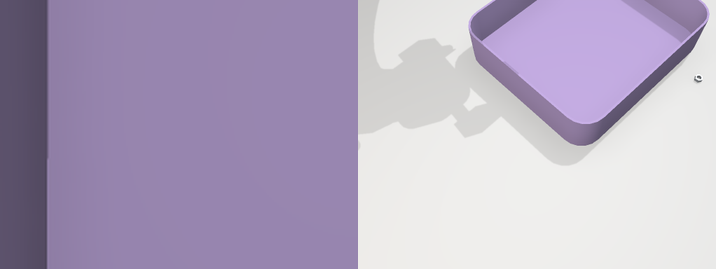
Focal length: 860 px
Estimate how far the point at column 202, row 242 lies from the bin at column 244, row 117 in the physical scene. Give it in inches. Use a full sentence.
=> The distance of the bin at column 244, row 117 from the point at column 202, row 242 is about 2.7 inches.
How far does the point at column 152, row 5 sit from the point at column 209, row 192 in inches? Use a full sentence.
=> Taking depth into account, the point at column 209, row 192 and the point at column 152, row 5 are 3.9 inches apart.
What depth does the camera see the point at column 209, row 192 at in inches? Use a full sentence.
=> From the viewpoint of this photo, the point at column 209, row 192 is 17.3 inches away.
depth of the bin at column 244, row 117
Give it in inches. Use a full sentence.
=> The bin at column 244, row 117 has a depth from the camera of 16.9 inches.
